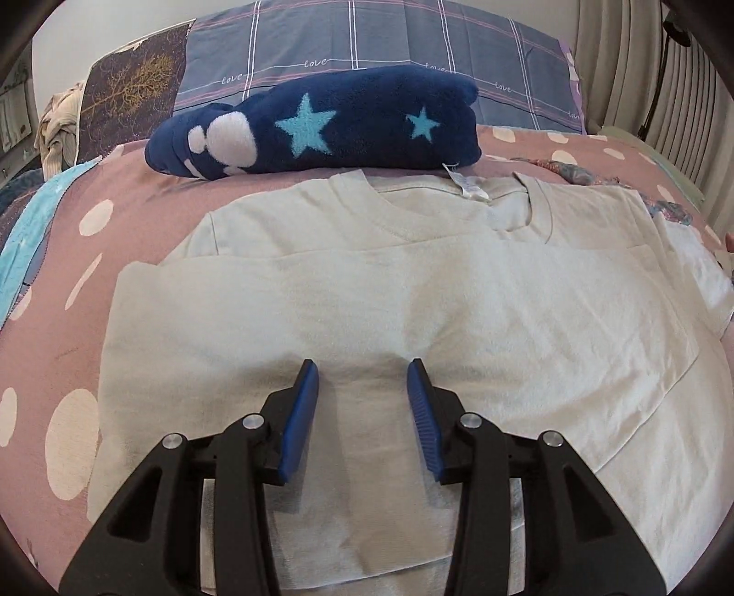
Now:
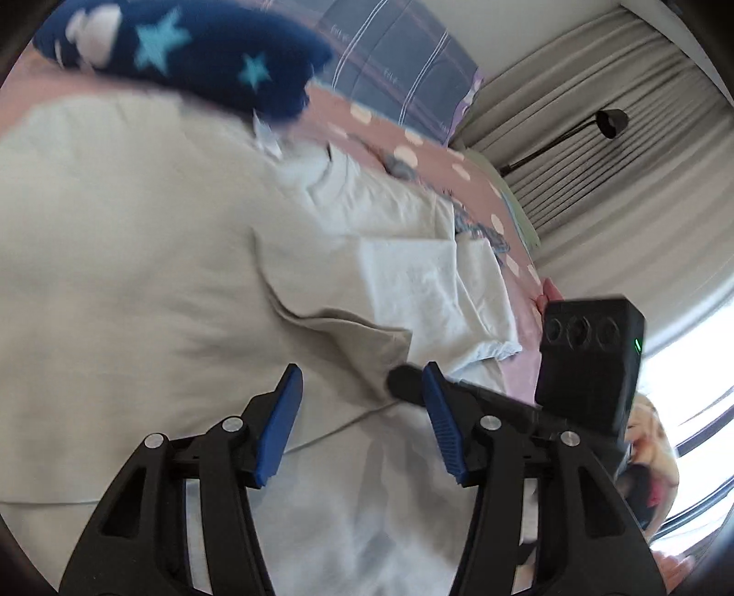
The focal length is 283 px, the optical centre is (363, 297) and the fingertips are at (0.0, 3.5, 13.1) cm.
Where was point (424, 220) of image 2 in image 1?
[624, 217]
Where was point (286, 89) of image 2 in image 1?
[462, 134]
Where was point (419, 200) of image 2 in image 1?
[611, 198]
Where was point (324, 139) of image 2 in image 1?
[504, 169]
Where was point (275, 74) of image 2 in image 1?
[446, 122]
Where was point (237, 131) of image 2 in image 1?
[441, 188]
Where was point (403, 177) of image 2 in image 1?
[586, 181]
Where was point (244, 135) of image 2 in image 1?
[448, 189]
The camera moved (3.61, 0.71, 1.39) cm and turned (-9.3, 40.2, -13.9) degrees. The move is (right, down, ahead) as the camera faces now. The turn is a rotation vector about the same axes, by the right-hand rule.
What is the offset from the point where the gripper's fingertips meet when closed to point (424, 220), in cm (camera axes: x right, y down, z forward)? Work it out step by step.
Same point in image 1: (624, 217)
Lens distortion: too large to triangulate
Depth by eye ≈ 28.1 cm
Right of the camera ≈ 6.3 cm
Down from the camera ≈ -8.0 cm
Offset = (right, down, depth) - fingertips = (6.3, -8.0, 28.1) - (0.0, 3.5, 13.1) = (6.3, -11.5, 15.0) cm
If I closed now, would that point be between the fingertips? no
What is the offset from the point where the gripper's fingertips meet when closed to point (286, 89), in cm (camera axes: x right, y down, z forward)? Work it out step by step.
Same point in image 1: (462, 134)
Lens distortion: too large to triangulate
Depth by eye ≈ 16.8 cm
Right of the camera ≈ -6.0 cm
Down from the camera ≈ -16.0 cm
Offset = (right, down, depth) - fingertips = (-6.0, -16.0, 16.8) - (0.0, 3.5, 13.1) = (-6.0, -19.5, 3.7) cm
If I closed now, would that point be between the fingertips? no
